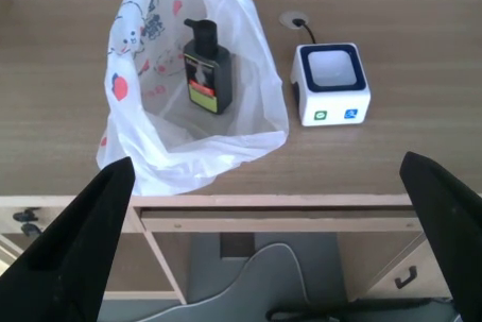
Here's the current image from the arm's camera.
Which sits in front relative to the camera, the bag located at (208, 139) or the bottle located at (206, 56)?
The bag
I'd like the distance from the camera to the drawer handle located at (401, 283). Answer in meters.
0.815 m
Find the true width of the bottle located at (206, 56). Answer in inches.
2.5 in
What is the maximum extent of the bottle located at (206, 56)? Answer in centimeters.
13.0 cm
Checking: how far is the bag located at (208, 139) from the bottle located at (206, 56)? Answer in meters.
0.135 m
